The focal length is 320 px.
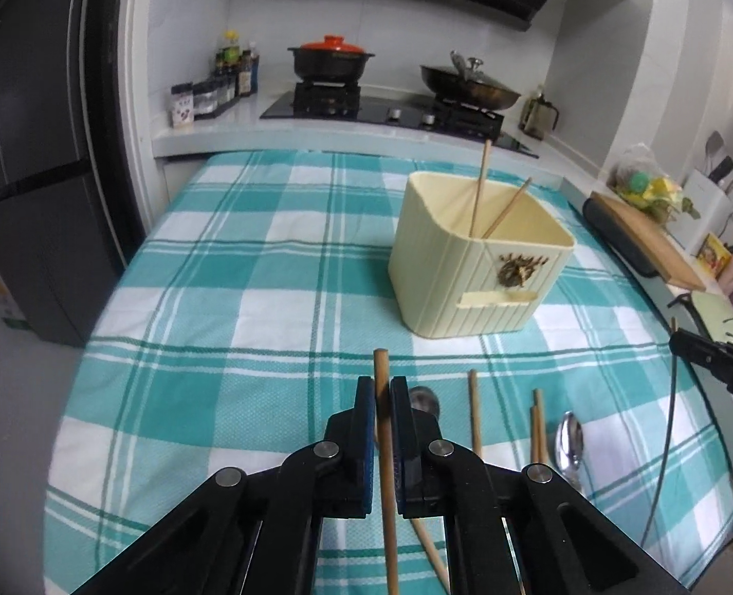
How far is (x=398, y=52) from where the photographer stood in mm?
885

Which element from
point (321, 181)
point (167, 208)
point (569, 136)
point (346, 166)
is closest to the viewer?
point (167, 208)

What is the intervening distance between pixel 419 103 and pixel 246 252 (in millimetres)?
957

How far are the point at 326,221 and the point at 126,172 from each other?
0.502 m

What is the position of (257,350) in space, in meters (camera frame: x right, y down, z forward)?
(-0.099, 0.047, 0.274)

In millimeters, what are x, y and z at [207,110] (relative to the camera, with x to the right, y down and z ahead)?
(-396, -463, 616)

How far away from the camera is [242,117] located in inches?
24.95

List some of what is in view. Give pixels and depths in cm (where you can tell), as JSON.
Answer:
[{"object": "shiny metal spoon", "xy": [570, 441], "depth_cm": 21.7}, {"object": "pale wooden chopstick", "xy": [385, 438]}]

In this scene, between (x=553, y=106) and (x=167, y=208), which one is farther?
(x=553, y=106)

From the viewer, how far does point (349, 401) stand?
0.252 metres

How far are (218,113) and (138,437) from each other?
761 mm

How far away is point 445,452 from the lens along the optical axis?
73mm

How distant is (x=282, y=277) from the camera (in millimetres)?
344

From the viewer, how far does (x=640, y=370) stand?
12.07 inches

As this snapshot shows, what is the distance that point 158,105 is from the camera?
1.673 feet

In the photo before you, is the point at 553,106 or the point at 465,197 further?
the point at 553,106

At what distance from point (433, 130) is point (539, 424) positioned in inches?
26.78

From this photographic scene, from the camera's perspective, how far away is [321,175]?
0.540 metres
